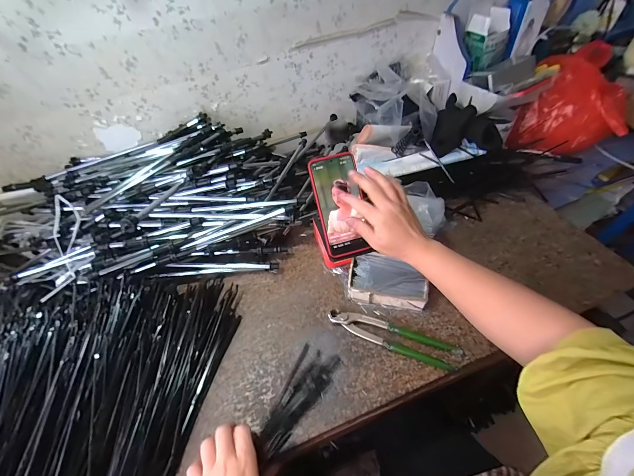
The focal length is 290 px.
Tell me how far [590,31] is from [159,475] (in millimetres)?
1381

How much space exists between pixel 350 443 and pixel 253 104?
1033mm

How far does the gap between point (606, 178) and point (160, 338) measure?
1.260m

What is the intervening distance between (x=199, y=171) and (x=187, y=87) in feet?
0.768

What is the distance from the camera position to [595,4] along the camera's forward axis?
812 mm

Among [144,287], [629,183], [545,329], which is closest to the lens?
[545,329]

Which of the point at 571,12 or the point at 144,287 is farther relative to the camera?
the point at 571,12

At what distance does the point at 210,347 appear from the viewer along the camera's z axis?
454mm

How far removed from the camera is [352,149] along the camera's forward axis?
0.712 m

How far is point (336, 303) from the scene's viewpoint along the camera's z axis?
502 mm

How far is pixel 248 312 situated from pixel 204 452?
0.667ft

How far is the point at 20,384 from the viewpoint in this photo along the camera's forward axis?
36.5 centimetres

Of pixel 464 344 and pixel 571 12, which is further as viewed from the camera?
pixel 571 12

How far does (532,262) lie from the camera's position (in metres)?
0.520

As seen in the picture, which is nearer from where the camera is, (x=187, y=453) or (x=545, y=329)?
(x=545, y=329)

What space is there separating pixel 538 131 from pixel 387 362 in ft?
2.345

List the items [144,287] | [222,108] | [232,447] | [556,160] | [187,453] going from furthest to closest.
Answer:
1. [556,160]
2. [222,108]
3. [144,287]
4. [187,453]
5. [232,447]

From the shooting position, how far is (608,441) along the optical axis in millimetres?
213

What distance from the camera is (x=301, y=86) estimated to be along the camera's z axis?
72.0cm

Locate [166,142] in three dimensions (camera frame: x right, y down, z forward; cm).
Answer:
(-33.1, -21.1, 63.6)

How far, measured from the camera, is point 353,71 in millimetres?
739

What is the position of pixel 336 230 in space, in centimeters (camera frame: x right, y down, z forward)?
(3.2, -1.3, 47.9)

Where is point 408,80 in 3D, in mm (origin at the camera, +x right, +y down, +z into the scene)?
(245, -418, 766)
